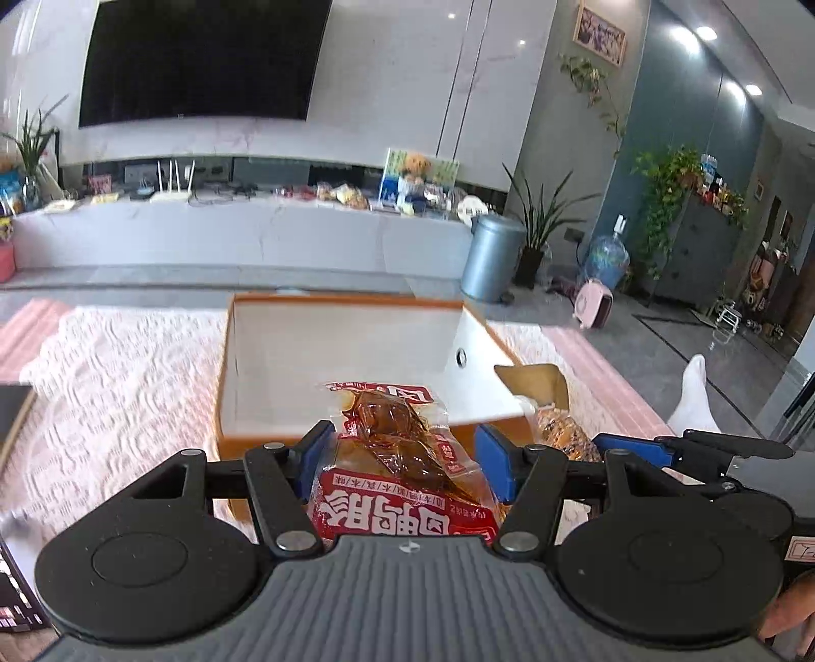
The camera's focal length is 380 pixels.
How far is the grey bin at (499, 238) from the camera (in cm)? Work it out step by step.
Physical size ≈ 23.4 cm
Edge pixels: (469, 254), (517, 263)
Size in pixels = √((517 - 469)² + (263 - 254)²) = 49 px
Distance from the camera = focal length · physical size / size in pixels = 380 · 23.4 / 49 = 181.5 cm
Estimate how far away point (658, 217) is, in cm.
217.8
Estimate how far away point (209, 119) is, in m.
1.371
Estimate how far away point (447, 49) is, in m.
1.472
